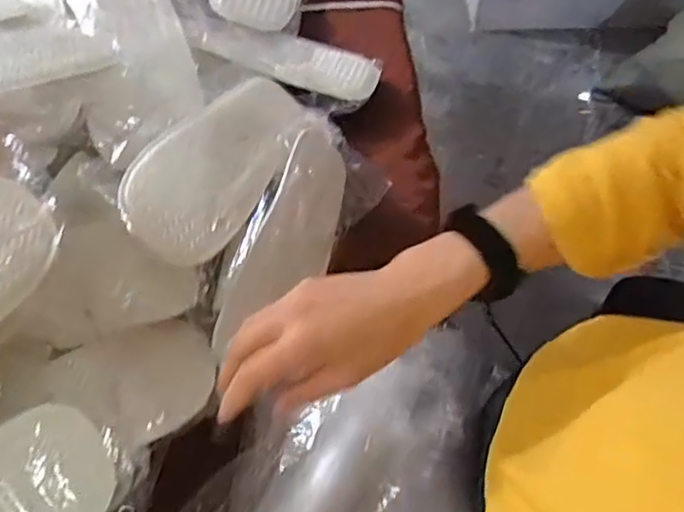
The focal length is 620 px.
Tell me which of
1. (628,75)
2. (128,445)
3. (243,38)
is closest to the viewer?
(128,445)

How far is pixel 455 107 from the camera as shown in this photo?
175.8 centimetres

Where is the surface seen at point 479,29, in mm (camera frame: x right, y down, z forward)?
(444, -730, 1988)

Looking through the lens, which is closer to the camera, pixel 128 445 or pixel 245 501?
pixel 128 445

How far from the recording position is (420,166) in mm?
712

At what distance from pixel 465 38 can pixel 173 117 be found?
154.8 centimetres

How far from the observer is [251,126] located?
0.60 meters

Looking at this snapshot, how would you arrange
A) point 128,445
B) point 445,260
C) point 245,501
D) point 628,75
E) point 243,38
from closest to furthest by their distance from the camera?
1. point 445,260
2. point 128,445
3. point 245,501
4. point 243,38
5. point 628,75

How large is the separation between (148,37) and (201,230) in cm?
25.4

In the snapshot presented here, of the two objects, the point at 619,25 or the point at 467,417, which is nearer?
the point at 467,417

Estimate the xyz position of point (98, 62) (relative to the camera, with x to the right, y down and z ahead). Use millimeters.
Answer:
(-228, -182, 577)

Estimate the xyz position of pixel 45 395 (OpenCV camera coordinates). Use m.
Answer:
(-0.224, 0.106, 0.468)

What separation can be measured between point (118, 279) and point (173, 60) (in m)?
0.26

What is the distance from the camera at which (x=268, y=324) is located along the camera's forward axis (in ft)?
1.30

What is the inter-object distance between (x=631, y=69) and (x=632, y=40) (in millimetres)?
238

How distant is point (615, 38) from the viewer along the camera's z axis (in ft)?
6.25

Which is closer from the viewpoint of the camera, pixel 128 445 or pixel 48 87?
pixel 128 445

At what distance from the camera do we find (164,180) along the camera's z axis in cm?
52.9

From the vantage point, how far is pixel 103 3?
650mm

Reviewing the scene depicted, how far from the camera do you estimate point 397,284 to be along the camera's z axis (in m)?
0.41

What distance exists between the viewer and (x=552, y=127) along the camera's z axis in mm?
1717

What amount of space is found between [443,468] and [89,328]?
12.55 inches

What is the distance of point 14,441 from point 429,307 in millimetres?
295
